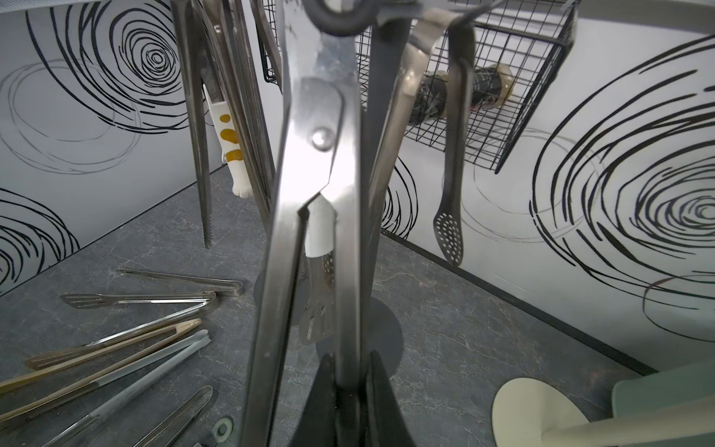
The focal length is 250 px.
In terms of distance to the camera, between the spot at pixel (289,89) and the spot at pixel (602,382) the larger belongs to the spot at pixel (602,382).
In this image, the depth of the spot at pixel (292,384) is roughly 36.2 centimetres.
The spot at pixel (613,85) has a depth from the camera of 27.0 centimetres.
From the camera's viewpoint, the closer of the spot at pixel (558,81) and the spot at pixel (559,222) is the spot at pixel (558,81).
The distance from the spot at pixel (613,85) to the spot at pixel (617,309) is 32.4 centimetres.
The depth of the spot at pixel (617,309) is 39.4 centimetres.
